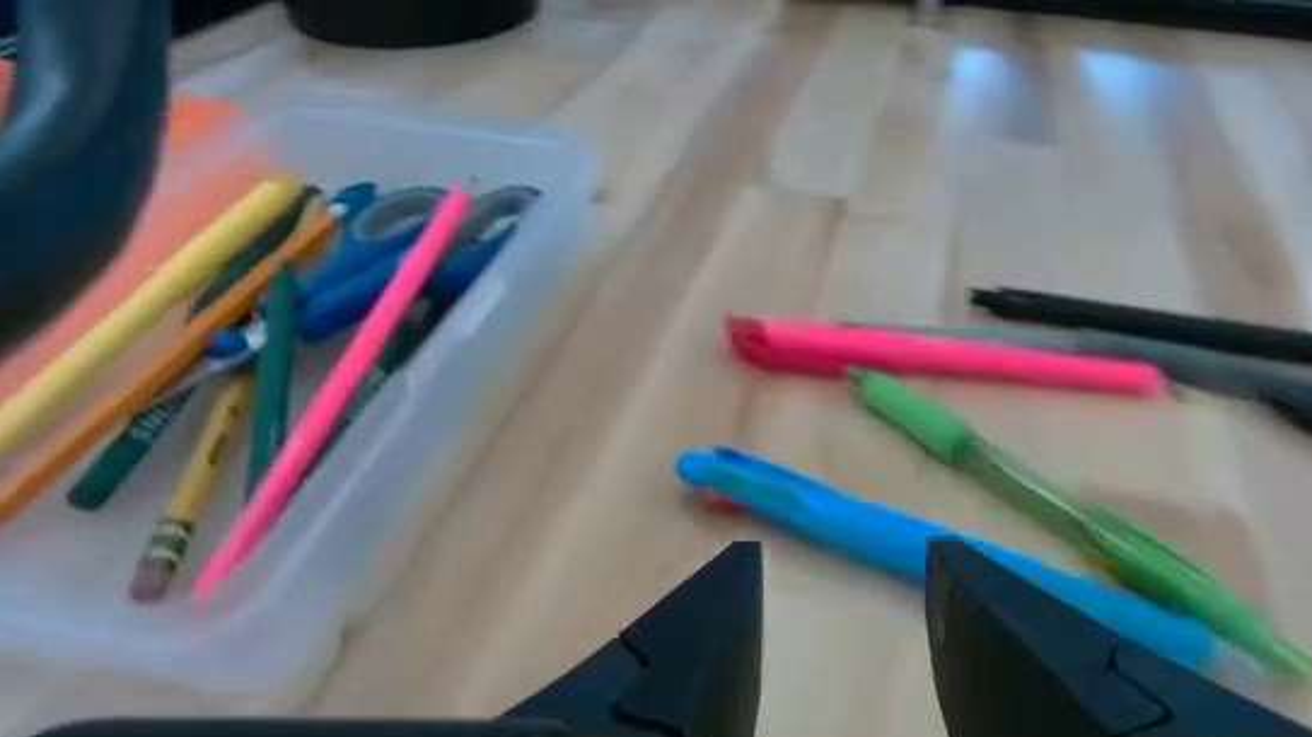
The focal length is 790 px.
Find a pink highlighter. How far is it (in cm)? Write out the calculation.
Location: (784, 346)
Edges: (731, 339), (1163, 387)
Size in pixels = √((1163 - 731)² + (387 - 339)²) = 435 px
Physical size ≈ 13.8 cm
Distance from the camera = focal length × physical size / size in pixels = 790 × 13.8 / 435 = 25.1 cm
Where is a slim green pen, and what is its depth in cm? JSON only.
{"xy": [1144, 564], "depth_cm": 19.4}
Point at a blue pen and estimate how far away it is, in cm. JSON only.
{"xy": [854, 527], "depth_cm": 19.4}
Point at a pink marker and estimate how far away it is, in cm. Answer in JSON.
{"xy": [327, 407], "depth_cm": 20.3}
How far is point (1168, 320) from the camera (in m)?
0.269
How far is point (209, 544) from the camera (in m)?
0.188
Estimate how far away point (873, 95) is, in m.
0.420
